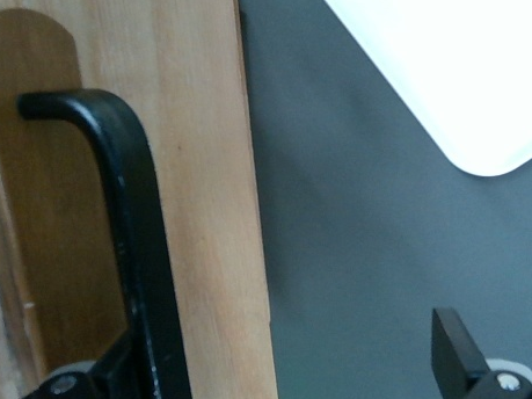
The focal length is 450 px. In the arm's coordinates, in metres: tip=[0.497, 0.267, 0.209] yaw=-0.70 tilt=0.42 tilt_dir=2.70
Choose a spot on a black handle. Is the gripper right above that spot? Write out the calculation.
Black handle: pixel (138, 267)
Going straight down, the gripper lands at: (427, 166)
Gap right in the image: about -0.019 m
Gap up in the image: about 0.036 m (measured parallel to the ground, though from here the point appears below the landing spot)
Image right, in the arm's axes = (cos(yaw), sin(yaw)) = (cos(-0.70), sin(-0.70)) = (0.765, -0.644)
Image up, in the arm's axes = (-sin(yaw), cos(yaw)) = (0.644, 0.765)
Move = gap right * image right + gap up * image up = -0.019 * (0.765, -0.644) + 0.036 * (0.644, 0.765) = (0.009, 0.040) m
New position = tip + move = (0.497, 0.267) + (0.009, 0.040) = (0.506, 0.307) m
Length of the move = sqrt(0.009^2 + 0.040^2) = 0.041 m
Lined up (within 0.02 m)? 0.041 >= 0.02, so no
